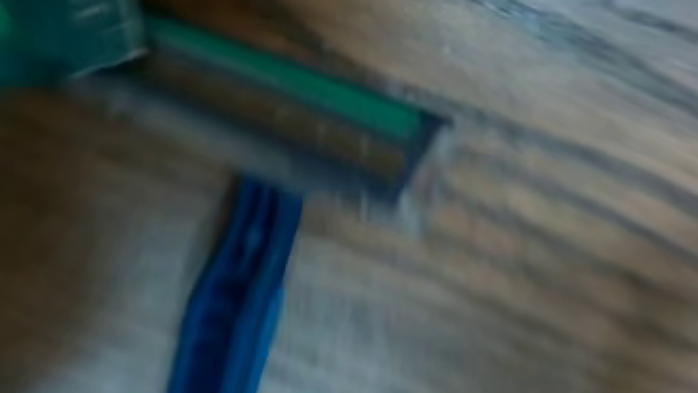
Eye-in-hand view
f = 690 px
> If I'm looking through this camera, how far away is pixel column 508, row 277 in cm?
9.8
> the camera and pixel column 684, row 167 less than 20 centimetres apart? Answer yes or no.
yes
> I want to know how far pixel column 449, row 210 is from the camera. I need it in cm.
9.4
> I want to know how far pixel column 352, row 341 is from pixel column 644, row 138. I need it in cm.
4.7
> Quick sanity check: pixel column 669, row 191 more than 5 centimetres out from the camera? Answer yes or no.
yes
